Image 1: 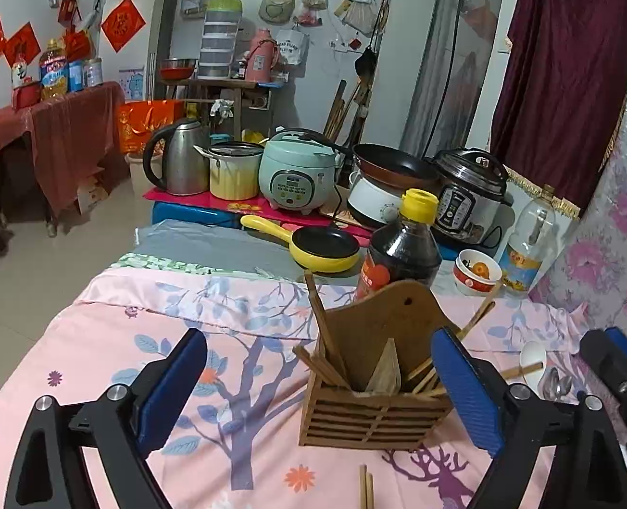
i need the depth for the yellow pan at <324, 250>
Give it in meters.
0.614
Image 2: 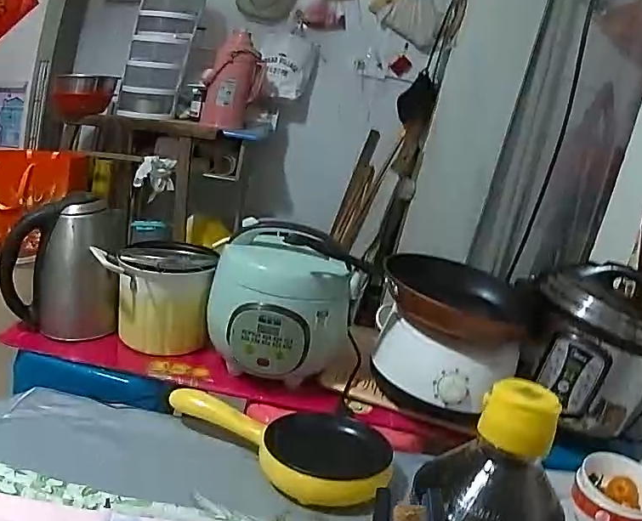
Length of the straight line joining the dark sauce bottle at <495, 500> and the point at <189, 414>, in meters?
0.494
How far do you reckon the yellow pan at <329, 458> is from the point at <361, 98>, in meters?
1.874
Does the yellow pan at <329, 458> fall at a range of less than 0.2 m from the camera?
No.
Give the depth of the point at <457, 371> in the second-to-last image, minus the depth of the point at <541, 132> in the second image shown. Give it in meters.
-1.906
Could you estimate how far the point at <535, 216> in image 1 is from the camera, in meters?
0.574
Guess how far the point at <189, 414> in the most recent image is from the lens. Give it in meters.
0.618
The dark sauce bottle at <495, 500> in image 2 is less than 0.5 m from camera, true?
Yes.
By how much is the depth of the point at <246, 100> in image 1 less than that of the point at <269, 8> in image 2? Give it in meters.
0.270
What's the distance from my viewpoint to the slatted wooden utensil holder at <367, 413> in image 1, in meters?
0.247
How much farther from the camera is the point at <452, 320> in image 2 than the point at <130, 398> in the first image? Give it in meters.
0.620
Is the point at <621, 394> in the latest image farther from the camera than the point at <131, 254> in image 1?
Yes.
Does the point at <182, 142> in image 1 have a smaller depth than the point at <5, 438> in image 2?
No.
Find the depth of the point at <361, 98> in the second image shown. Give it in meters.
2.171
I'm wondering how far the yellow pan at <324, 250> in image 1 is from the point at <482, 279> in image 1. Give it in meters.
0.353
